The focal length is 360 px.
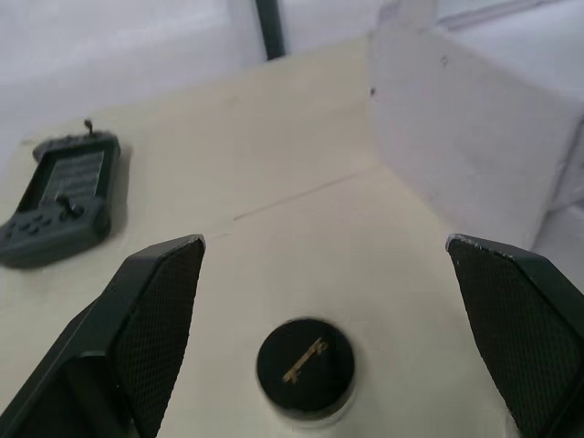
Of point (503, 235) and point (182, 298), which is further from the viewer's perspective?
point (503, 235)

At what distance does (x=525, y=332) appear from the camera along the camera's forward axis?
6.8 centimetres

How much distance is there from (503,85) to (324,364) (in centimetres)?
17.0

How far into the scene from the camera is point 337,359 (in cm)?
18.7

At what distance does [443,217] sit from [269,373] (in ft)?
0.585

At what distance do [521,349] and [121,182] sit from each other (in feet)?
1.400

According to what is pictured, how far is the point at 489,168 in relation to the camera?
20.8 centimetres

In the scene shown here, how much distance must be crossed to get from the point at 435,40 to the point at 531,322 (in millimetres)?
201

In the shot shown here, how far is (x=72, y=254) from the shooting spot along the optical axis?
0.322 m

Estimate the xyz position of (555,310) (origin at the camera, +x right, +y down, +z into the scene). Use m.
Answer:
(0.046, 0.016, 0.061)

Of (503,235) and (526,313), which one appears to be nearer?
(526,313)

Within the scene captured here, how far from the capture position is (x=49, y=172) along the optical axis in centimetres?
40.7

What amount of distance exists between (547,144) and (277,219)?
205 mm

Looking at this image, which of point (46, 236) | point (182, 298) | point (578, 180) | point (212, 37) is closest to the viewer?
point (182, 298)

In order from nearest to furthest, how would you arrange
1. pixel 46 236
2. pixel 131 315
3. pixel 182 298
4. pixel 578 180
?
1. pixel 131 315
2. pixel 182 298
3. pixel 578 180
4. pixel 46 236

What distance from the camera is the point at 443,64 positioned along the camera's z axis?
0.702 ft

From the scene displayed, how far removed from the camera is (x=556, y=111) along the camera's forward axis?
157 millimetres

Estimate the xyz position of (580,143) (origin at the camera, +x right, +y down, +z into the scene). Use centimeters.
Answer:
(13.0, -3.3, 15.9)

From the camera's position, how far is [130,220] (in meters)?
0.357

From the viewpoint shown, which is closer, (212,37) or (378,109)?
(378,109)

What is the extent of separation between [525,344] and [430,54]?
0.204 m

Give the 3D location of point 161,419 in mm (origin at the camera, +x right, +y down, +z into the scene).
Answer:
(-26, 41, 71)

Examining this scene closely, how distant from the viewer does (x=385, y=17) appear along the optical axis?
25.2 centimetres
